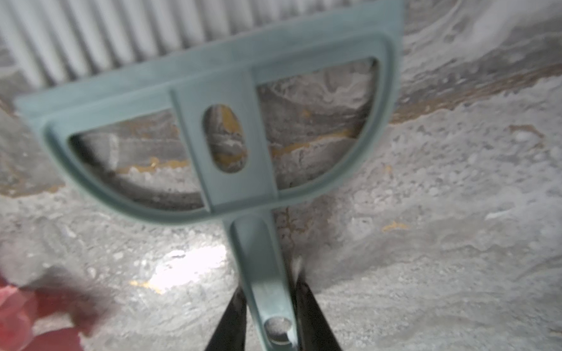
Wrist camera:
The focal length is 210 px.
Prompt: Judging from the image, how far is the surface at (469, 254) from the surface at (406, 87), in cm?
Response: about 7.4 centimeters

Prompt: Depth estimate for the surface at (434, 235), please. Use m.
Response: about 0.090 meters

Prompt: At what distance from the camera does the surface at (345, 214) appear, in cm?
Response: about 8.4 centimeters

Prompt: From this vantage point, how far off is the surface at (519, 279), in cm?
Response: about 10.1 centimeters

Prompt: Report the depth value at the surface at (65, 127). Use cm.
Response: about 6.2 centimeters

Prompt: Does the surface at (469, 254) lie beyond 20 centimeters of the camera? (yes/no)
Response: no

